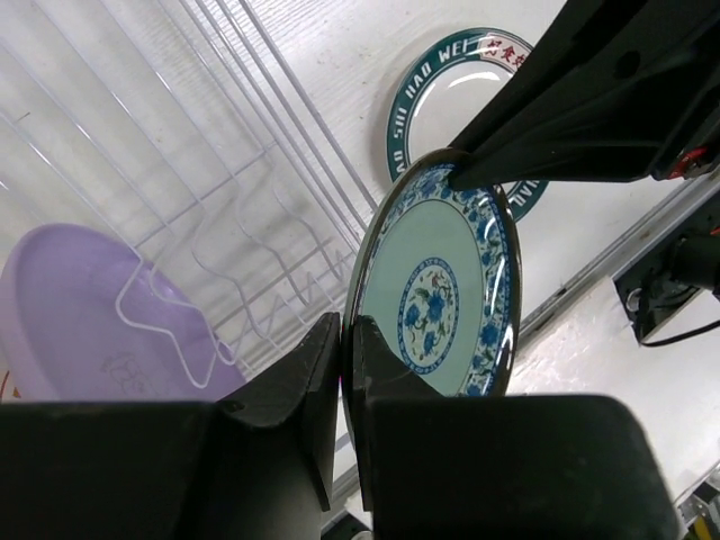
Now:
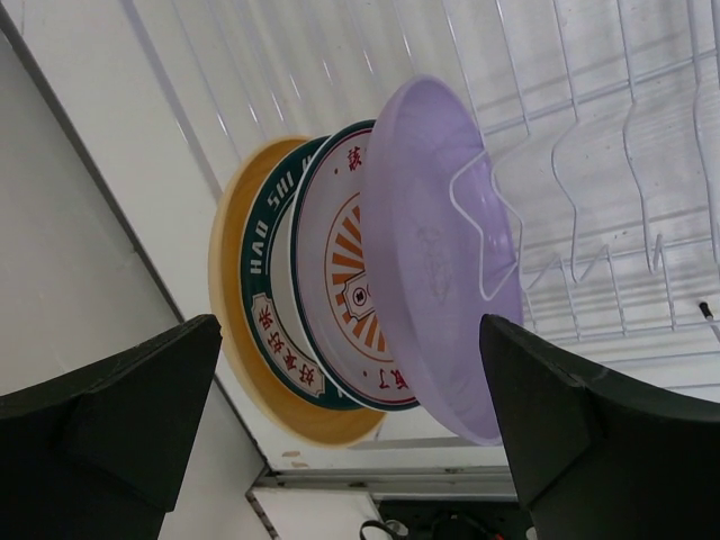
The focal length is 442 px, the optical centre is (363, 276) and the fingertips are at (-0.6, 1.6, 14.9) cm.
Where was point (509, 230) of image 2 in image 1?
[199, 315]
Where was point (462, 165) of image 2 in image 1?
[125, 282]
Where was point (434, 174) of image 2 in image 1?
[101, 300]
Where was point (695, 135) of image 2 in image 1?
[281, 206]
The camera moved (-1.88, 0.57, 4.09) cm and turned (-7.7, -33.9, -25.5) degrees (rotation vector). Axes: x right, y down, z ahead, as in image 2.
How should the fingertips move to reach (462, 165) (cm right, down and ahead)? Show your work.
Same point in image 1: (125, 282)
Lens distortion: small, but there's too little parallax to triangulate reliably
Estimated depth ≈ 27.7 cm
Right of the camera = (x - centre x) × depth / focal length = (462 - 363) × 27.7 / 442 = 6.2 cm
Down from the camera = (y - centre y) × depth / focal length = (165 - 276) × 27.7 / 442 = -7.0 cm
From the fingertips = (right, down, depth) - fingertips = (6.2, -7.0, 27.7) - (-0.6, 1.6, 14.9) = (6.8, -8.6, 12.8) cm
If I closed now, would that point be between the fingertips? no
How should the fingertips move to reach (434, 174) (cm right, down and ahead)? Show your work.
Same point in image 1: (101, 300)
Lens distortion: too large to triangulate
Estimated depth ≈ 24.3 cm
Right of the camera = (x - centre x) × depth / focal length = (434 - 363) × 24.3 / 442 = 3.9 cm
Down from the camera = (y - centre y) × depth / focal length = (174 - 276) × 24.3 / 442 = -5.6 cm
From the fingertips = (right, down, depth) - fingertips = (3.9, -5.6, 24.3) - (-0.6, 1.6, 14.9) = (4.5, -7.2, 9.4) cm
If I closed now, would that point be between the fingertips? no
